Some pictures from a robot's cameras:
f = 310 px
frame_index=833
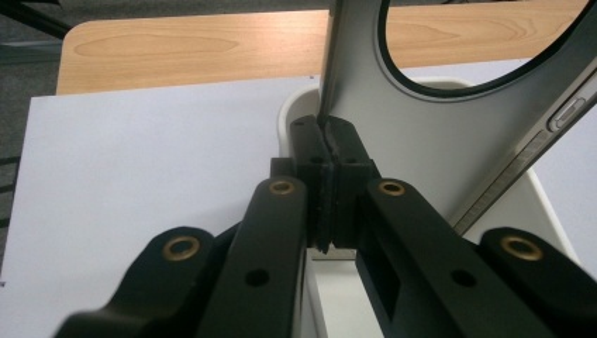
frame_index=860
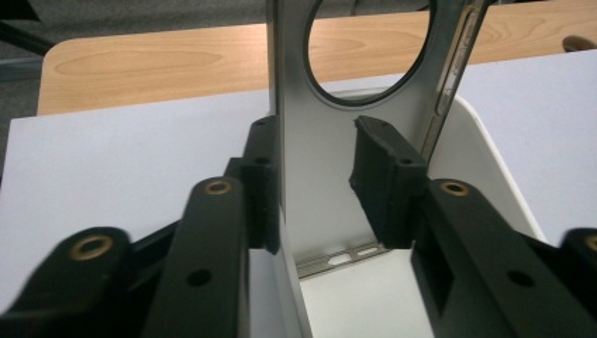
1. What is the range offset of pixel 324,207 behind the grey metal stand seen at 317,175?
2 cm
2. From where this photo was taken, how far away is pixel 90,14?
111 cm
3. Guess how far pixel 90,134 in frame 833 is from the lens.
21 cm
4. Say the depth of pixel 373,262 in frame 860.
19 cm
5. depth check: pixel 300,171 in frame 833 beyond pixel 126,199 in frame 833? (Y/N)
N
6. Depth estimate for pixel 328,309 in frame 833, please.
18 cm
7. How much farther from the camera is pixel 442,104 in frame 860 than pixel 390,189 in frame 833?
5 cm
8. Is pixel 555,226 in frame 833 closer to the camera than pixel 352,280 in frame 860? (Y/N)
Y
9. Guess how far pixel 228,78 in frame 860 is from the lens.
27 cm
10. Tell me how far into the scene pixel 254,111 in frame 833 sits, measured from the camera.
23 cm
